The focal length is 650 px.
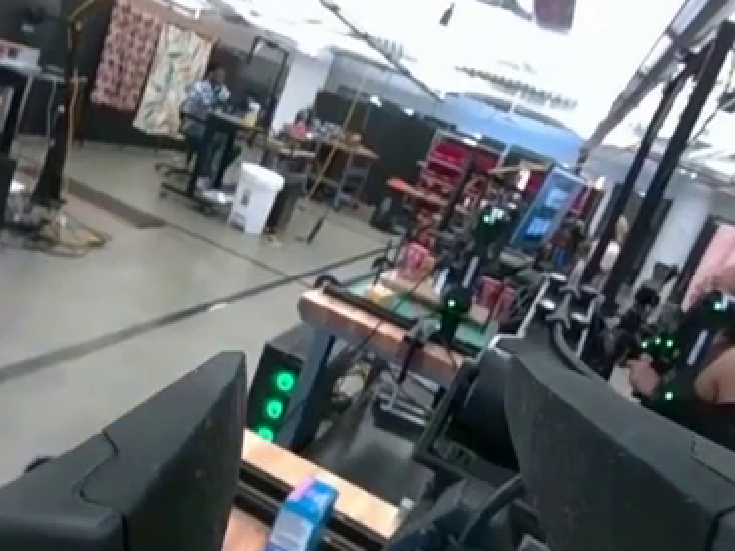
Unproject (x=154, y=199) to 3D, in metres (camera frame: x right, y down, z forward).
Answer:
(-2.095, -0.742, 6.191)

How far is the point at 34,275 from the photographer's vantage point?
143.14 inches

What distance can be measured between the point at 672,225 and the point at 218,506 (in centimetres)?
566.2

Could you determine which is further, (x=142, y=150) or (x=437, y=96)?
(x=142, y=150)

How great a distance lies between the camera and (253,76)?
586.1cm

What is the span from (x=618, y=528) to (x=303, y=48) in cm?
612.6

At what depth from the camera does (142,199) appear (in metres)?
6.058

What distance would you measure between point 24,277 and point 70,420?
1481 millimetres

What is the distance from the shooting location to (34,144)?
16.552ft

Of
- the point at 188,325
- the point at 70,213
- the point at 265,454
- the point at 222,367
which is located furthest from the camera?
the point at 70,213

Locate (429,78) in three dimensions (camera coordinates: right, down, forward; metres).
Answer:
(0.532, -1.740, 5.721)

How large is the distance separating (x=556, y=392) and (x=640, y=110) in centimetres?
580.4

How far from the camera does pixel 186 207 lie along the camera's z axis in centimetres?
633.4

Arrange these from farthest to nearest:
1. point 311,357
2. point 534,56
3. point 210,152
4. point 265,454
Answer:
point 210,152
point 534,56
point 311,357
point 265,454

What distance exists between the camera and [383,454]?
9.149ft

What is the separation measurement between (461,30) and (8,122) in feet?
12.096

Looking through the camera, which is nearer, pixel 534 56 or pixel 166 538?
pixel 166 538

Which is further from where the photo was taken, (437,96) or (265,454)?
(437,96)

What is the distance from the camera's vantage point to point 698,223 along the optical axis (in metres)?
5.155

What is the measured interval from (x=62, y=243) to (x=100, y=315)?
3.574ft

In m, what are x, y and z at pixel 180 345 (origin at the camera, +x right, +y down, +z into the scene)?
(-1.025, 0.379, 3.458)

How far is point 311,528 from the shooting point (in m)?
0.655

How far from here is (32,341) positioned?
115.24 inches
